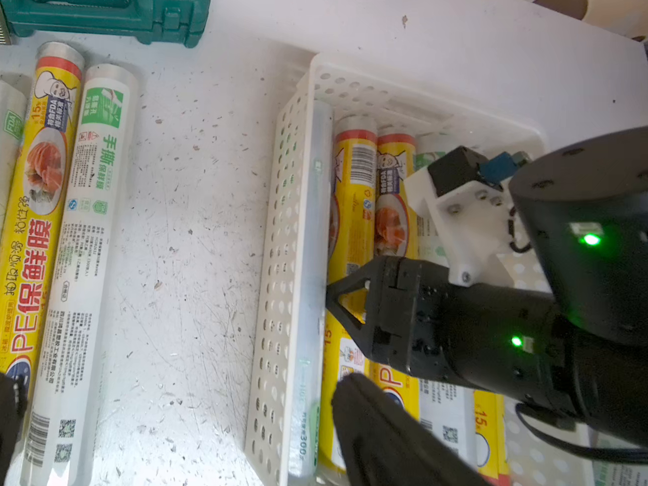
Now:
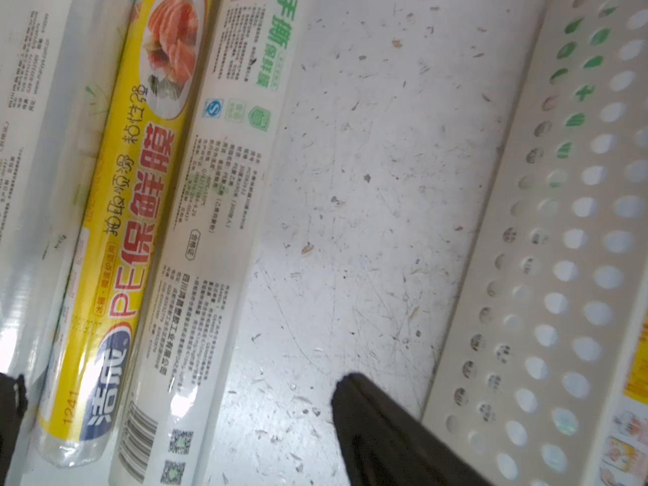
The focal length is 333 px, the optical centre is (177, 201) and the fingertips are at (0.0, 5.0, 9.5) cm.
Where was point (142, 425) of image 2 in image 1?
[39, 424]
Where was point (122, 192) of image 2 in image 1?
[16, 265]
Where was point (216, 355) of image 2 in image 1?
[87, 362]
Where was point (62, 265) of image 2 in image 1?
out of view
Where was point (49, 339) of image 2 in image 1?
out of view
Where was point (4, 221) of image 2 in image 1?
out of view
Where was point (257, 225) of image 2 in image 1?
[107, 272]
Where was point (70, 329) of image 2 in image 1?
out of view
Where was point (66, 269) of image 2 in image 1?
out of view
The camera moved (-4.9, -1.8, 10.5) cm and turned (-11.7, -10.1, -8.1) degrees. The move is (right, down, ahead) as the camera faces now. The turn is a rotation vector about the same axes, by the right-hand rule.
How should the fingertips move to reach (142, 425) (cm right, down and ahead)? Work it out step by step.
Same point in image 1: (39, 424)
Lens distortion: small
Without the rotation = (39, 424) rotated by (11.7, 10.1, 8.1) degrees = (93, 313)
Shift in y = 313 - 425 = -112 px
Pixels from centre = 313 - 201 = 112 px
Depth = (focal length · move down - pixels from centre · move ahead) / shift = (333 · (-1.8) - 112 · 10.5) / (-112) = (-599.4 - 1176) / (-112) = -1775.4 / (-112) = 15.9 cm
Right of the camera ≈ -1.7 cm
Down from the camera ≈ 10.0 cm
Offset = (right, down, depth) - fingertips = (-1.7, 10.0, 15.9) - (0.0, 5.0, 9.5) = (-1.7, 5.0, 6.4) cm
If I closed now, would that point be between the fingertips? no
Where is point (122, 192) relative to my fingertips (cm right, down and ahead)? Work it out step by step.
Same point in image 1: (16, 265)
Lens distortion: small
Without the rotation = (16, 265) rotated by (11.7, 10.1, 8.1) degrees = (83, 177)
Shift in x = 83 - 122 = -39 px
Pixels from centre = 83 - 177 = -94 px
Depth = (focal length · move right - pixels from centre · move ahead) / shift = (333 · (-4.9) - (-94) · 10.5) / (-39) = (-1631.7 - (-987)) / (-39) = -644.7 / (-39) = 16.5 cm
Right of the camera = (x - centre x) · depth / focal length = (122 - 177) · 16.5 / 333 = -2.7 cm
Down from the camera = (y - centre y) · depth / focal length = (192 - 201) · 16.5 / 333 = -0.4 cm
Offset = (right, down, depth) - fingertips = (-2.7, -0.4, 16.5) - (0.0, 5.0, 9.5) = (-2.7, -5.4, 7.0) cm
If I closed now, would that point be between the fingertips? no
